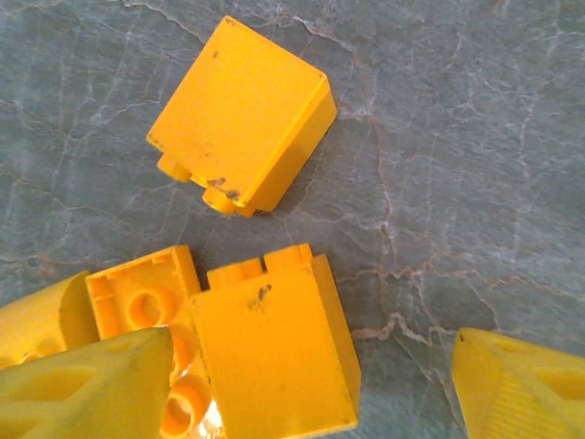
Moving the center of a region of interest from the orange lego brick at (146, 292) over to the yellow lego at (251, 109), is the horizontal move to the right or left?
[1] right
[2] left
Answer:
[1] right
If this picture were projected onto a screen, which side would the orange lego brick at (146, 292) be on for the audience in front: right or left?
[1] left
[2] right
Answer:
[1] left
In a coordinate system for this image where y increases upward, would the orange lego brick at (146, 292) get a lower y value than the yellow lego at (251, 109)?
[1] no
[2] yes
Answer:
[2] yes
